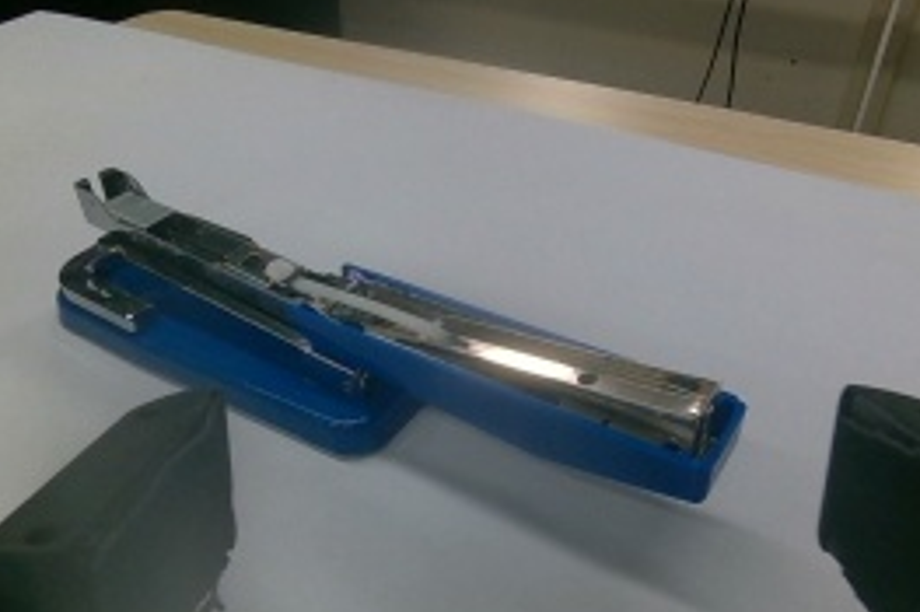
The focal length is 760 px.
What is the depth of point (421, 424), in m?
0.21
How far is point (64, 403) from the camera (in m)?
0.22
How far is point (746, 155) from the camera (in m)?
0.37
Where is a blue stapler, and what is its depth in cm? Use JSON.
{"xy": [327, 351], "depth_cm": 20.2}
